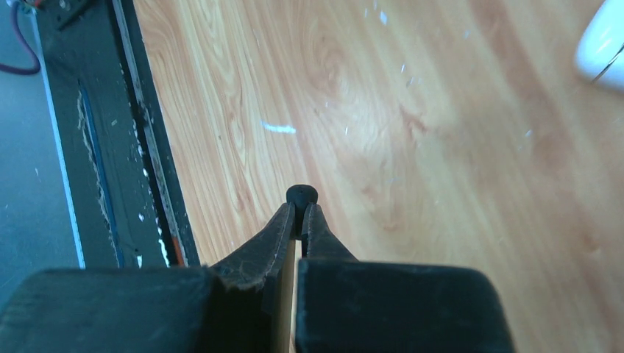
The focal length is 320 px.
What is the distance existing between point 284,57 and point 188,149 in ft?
0.386

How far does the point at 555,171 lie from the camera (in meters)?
0.169

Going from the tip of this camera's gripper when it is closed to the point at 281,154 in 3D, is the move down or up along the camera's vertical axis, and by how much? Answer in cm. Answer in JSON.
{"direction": "up", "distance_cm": 3.4}

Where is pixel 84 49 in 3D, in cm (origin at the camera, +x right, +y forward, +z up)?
(-25.1, 34.9, 14.0)

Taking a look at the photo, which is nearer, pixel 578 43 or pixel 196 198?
pixel 578 43

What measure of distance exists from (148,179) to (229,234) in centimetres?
10.9

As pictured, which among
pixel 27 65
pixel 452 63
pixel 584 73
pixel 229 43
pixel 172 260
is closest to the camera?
pixel 584 73

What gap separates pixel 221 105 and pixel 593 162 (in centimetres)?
25.1

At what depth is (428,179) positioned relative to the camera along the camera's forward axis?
197 millimetres

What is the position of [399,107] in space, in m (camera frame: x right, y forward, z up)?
(0.059, 0.205, 0.044)

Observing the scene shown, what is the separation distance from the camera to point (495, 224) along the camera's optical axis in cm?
18.1

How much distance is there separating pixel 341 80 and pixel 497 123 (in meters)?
0.103

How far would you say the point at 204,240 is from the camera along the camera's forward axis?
0.888 feet

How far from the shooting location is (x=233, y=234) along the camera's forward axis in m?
0.258

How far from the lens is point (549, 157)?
6.71 inches

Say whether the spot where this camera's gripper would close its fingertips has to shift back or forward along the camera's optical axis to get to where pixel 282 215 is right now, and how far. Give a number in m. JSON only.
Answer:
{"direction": "back", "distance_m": 0.024}

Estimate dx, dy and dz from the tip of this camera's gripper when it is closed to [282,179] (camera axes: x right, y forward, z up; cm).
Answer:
(-1.4, 9.1, 1.4)

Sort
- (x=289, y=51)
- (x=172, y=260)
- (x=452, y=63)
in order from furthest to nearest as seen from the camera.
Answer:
(x=172, y=260) → (x=289, y=51) → (x=452, y=63)

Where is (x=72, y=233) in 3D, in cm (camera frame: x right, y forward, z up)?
(-26.2, 34.7, -6.5)

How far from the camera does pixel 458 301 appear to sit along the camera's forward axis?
0.104ft

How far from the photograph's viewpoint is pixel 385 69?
0.688 ft

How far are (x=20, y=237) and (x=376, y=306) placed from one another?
1.708 ft

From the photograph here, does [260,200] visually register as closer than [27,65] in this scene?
Yes

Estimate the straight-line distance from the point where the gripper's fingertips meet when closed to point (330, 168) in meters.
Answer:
0.081

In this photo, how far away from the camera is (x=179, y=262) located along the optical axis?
289mm

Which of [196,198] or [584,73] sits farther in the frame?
[196,198]

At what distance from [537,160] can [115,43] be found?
39.1 cm
